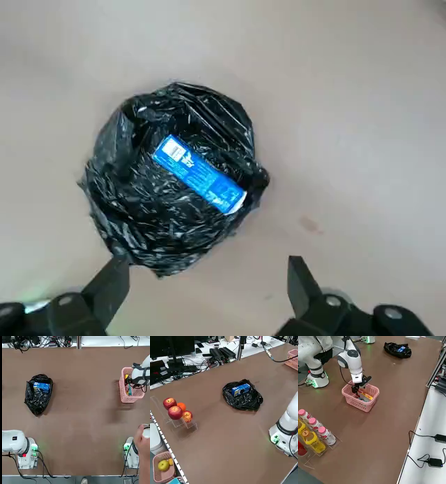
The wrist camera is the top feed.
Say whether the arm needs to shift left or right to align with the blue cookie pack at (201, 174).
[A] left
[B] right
A
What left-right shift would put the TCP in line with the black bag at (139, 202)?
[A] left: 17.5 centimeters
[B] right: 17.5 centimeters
A
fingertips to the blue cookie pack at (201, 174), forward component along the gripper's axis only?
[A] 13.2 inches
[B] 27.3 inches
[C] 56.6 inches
A
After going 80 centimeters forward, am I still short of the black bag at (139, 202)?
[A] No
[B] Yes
A
